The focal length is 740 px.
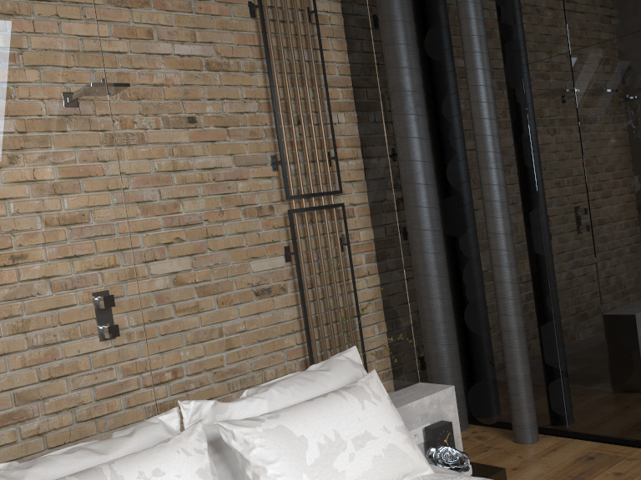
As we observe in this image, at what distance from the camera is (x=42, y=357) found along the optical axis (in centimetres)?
239

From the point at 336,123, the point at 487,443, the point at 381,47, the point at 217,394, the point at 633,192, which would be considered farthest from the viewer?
the point at 381,47

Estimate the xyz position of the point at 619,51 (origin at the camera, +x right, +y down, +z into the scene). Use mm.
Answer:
(1420, -897, 3605)

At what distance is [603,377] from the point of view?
3.86 metres

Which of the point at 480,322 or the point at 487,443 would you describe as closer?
the point at 487,443

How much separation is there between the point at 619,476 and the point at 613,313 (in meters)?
0.81

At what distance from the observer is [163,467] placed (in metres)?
2.06

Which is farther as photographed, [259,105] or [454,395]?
[454,395]

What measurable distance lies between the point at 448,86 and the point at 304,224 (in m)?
1.65

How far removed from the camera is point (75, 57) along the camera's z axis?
101 inches

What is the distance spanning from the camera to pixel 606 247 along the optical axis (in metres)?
3.76

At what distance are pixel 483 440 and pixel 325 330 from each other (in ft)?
4.82

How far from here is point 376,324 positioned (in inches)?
135

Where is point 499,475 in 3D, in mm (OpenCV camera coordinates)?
(744, 981, 3081)

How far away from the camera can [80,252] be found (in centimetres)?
251

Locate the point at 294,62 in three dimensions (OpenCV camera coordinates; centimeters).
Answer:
(-11, -77, 322)

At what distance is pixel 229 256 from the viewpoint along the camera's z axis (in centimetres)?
291

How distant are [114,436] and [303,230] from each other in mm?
1229

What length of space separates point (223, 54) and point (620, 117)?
1955 millimetres

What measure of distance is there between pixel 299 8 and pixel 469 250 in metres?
1.83

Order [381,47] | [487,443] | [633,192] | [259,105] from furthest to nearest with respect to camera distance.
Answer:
[381,47] > [487,443] > [633,192] > [259,105]

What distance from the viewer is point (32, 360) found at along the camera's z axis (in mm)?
2368

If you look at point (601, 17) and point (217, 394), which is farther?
point (601, 17)
